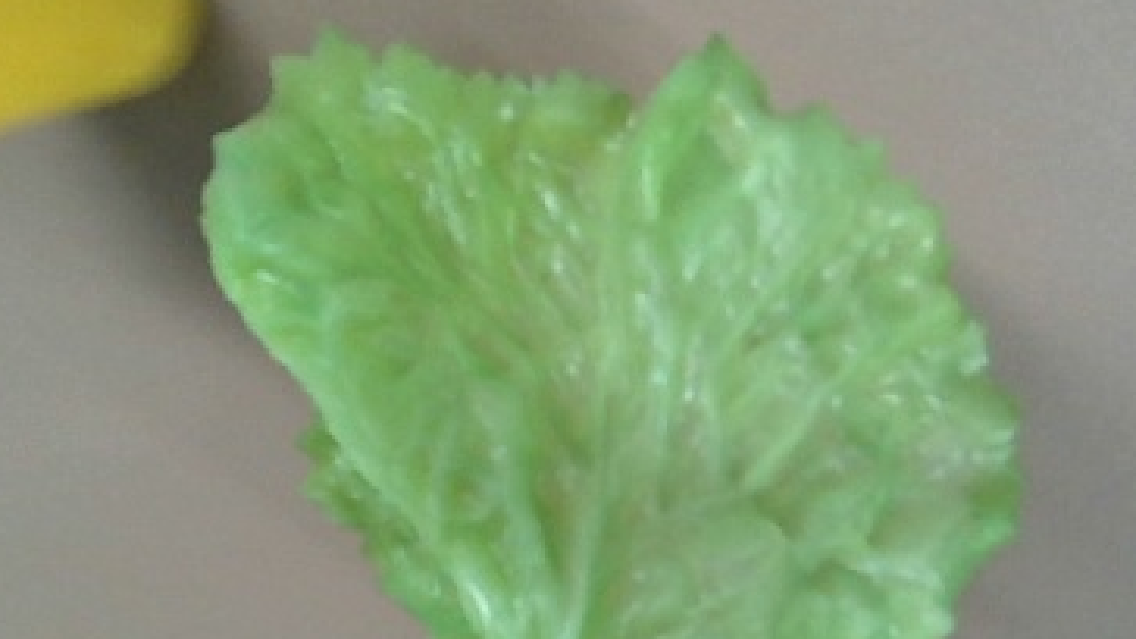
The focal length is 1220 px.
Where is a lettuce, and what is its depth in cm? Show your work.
Pixel: (665, 430)
Edge pixels: (367, 546), (971, 322)
Apparent size = √((971 − 367)² + (546 − 322)²) = 644 px
True size ≈ 7.3 cm
Depth = focal length × true size ÷ apparent size = 1220 × 7.3 ÷ 644 = 13.8 cm
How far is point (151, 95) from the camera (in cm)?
26.1
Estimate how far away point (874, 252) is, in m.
0.136
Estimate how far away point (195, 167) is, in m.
0.265
